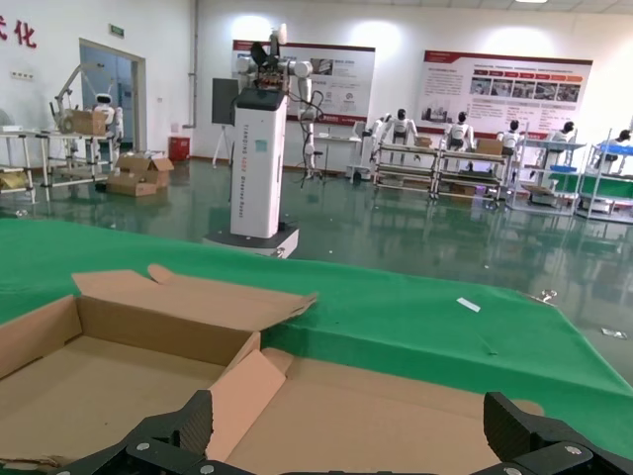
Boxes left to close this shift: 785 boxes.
Estimate how far from the lens the surface at (60, 159) is.

4.69 m

Would you say the lid near (415, 411) or the surface at (271, 126) is farther from the camera?

the surface at (271, 126)

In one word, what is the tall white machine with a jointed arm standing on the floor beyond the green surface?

Robot

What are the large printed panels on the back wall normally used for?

They are used to display information and pictures for people to read.

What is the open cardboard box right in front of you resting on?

On a green cloth

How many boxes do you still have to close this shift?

I still have 785 boxes to close this shift.

